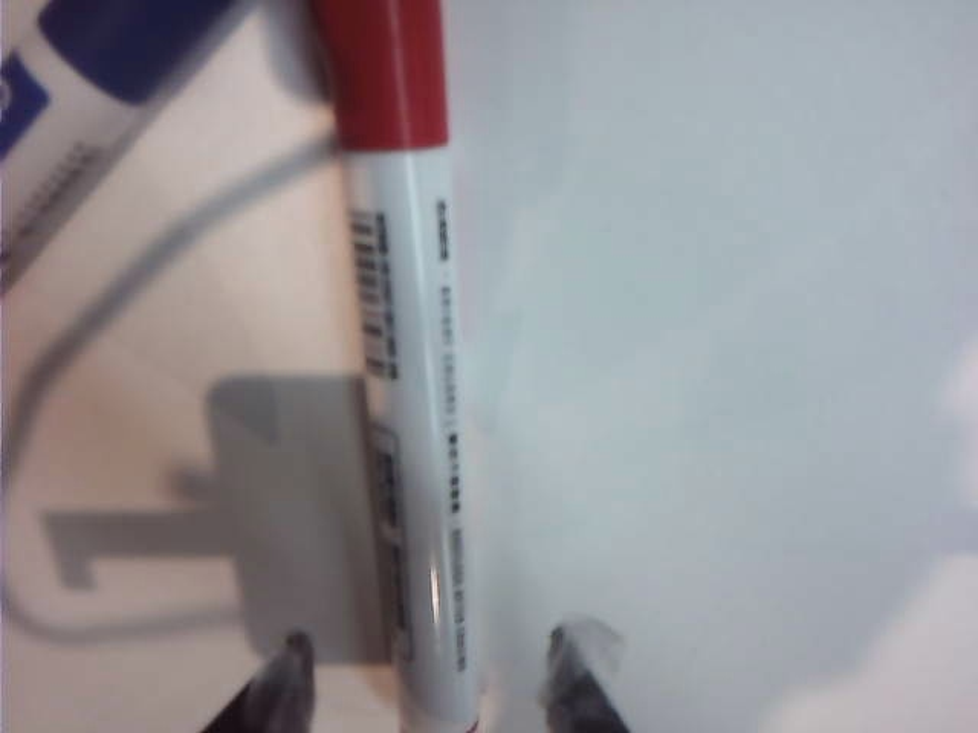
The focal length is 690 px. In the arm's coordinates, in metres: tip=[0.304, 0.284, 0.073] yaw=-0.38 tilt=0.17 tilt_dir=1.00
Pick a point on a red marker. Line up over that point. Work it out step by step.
Red marker: pixel (414, 384)
Where the gripper would land: (443, 527)
Error right in the image ≈ -0.004 m
Error up in the image ≈ 0.027 m
Image right, in the arm's axes = (cos(yaw), sin(yaw)) = (cos(-0.38), sin(-0.38)) = (0.929, -0.371)
Image up, in the arm's axes = (-sin(yaw), cos(yaw)) = (0.371, 0.929)
Move = error right · image right + error up · image up = -0.004 · (0.929, -0.371) + 0.027 · (0.371, 0.929) = (0.006, 0.027) m
New position = tip + move = (0.304, 0.284) + (0.006, 0.027) = (0.310, 0.311) m
Distance to move = √(0.006² + 0.027²) = 0.028 m
Lined up before moving (within 0.02 m)? 0.028 ≥ 0.02, so no
